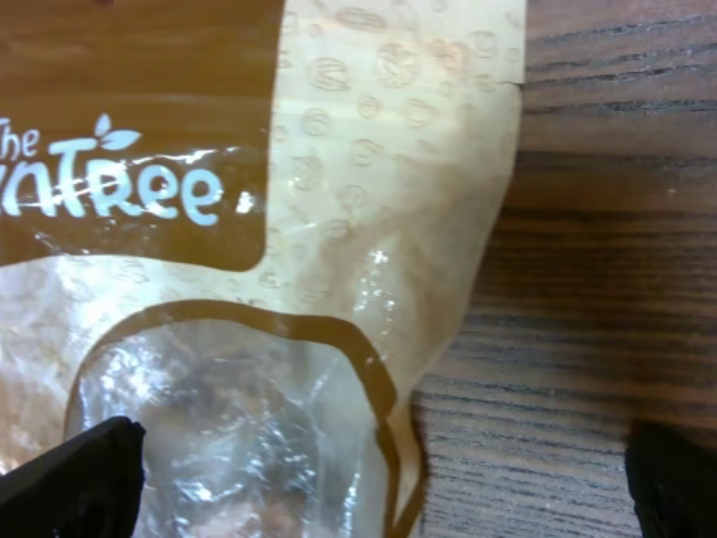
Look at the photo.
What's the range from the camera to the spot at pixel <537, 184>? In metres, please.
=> 0.094 m
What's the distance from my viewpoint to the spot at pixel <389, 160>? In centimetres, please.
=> 9.3 cm
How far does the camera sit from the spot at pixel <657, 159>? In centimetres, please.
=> 8.4 cm
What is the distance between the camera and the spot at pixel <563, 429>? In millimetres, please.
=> 100 mm
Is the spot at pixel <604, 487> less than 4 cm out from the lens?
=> nope
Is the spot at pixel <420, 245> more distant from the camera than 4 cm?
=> yep
